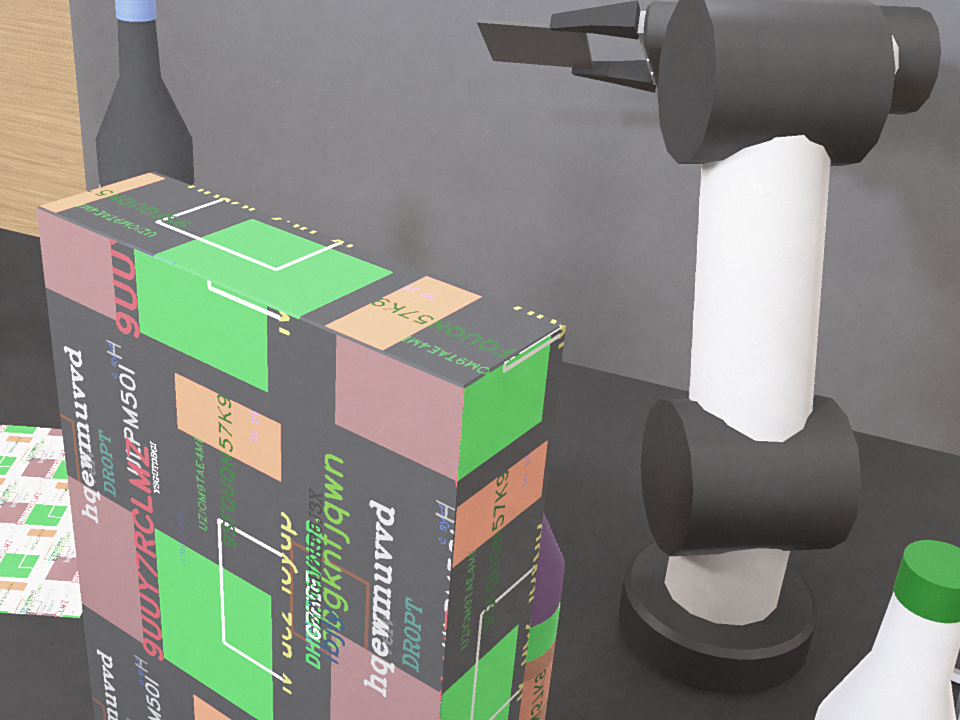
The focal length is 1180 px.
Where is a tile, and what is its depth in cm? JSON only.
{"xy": [535, 44], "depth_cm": 112.0}
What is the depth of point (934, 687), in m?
0.471
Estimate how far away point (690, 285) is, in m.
1.374
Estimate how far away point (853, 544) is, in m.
0.859
